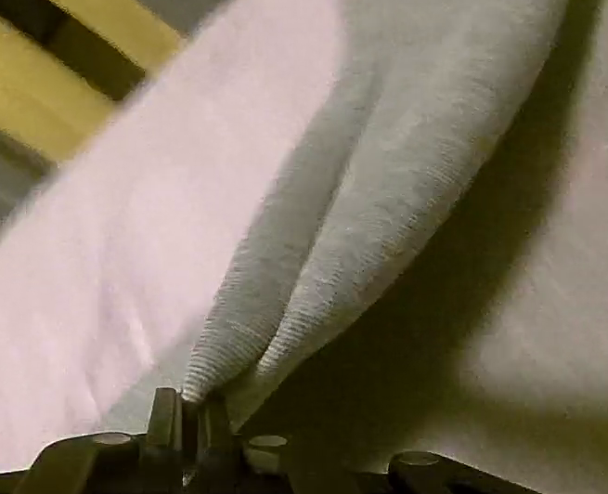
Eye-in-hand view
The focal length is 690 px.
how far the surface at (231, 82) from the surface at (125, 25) around 78.8 centimetres
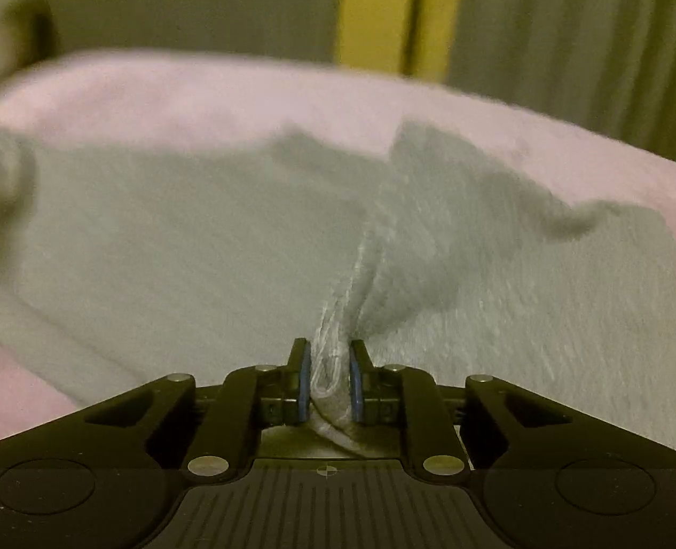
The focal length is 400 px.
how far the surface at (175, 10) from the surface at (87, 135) around 102.6 centimetres
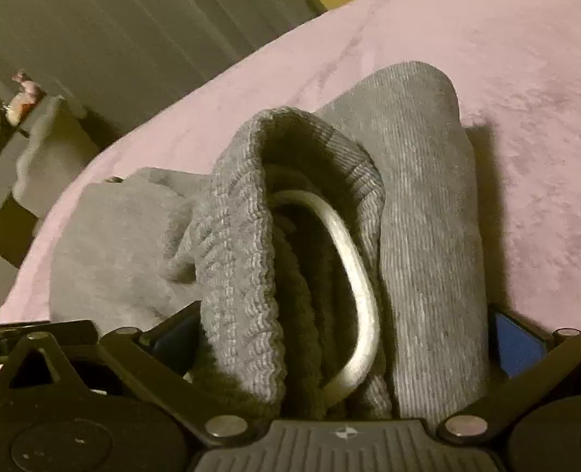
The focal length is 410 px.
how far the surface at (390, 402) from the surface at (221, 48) around 138.8 centimetres
